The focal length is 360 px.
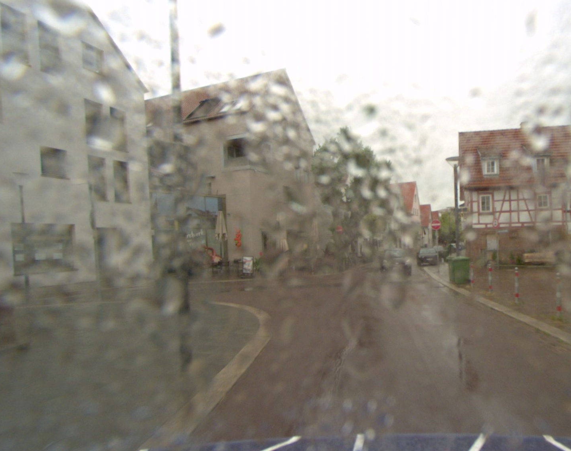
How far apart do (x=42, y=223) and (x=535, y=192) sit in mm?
28532

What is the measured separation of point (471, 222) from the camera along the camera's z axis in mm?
25169

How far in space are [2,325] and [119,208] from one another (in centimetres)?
1550

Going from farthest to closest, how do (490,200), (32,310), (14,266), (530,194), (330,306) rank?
1. (490,200)
2. (530,194)
3. (14,266)
4. (32,310)
5. (330,306)

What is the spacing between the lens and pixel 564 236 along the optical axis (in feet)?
71.0

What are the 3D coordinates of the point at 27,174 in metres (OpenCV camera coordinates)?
(-11.07, -2.16, 19.41)

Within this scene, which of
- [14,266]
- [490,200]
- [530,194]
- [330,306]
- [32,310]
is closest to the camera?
[330,306]

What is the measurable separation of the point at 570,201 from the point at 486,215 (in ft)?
20.6

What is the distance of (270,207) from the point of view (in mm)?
28643

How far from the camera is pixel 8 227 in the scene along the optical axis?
1862 centimetres

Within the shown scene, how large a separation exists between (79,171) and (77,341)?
15.9 metres

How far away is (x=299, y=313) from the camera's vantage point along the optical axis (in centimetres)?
925

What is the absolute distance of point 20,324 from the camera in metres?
8.82

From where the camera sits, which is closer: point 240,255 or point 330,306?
point 330,306

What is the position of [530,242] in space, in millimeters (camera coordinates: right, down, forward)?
(17311, 1101, 22489)

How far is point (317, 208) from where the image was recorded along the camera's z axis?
133 feet

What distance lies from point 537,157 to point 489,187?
4.08 metres

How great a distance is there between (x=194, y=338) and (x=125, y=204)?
17.7m

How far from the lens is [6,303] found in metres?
8.71

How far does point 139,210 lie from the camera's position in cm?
2382

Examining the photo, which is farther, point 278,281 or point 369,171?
point 369,171

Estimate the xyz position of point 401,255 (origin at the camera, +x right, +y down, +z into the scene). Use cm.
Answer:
(707, 177, 2076)

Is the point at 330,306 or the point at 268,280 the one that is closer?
the point at 330,306
